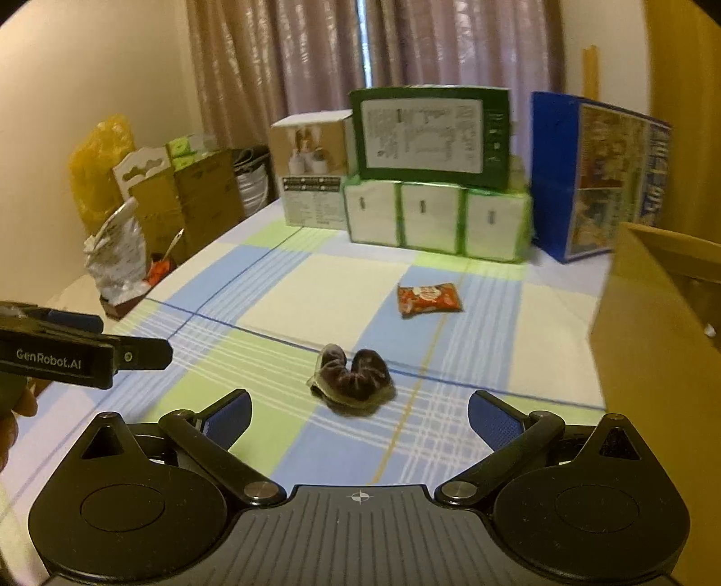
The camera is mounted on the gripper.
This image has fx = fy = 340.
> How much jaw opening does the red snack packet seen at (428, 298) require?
2.9 centimeters
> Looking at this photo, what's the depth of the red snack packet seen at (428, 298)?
34.3 centimeters
